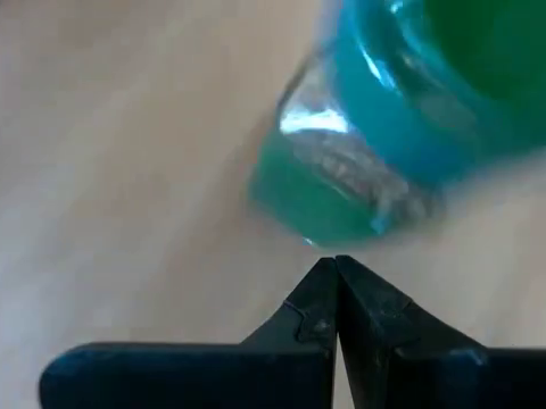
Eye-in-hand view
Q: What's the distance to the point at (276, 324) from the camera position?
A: 6.5 centimeters.
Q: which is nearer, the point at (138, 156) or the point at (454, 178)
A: The point at (138, 156).
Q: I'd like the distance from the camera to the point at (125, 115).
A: 14.2 centimeters.
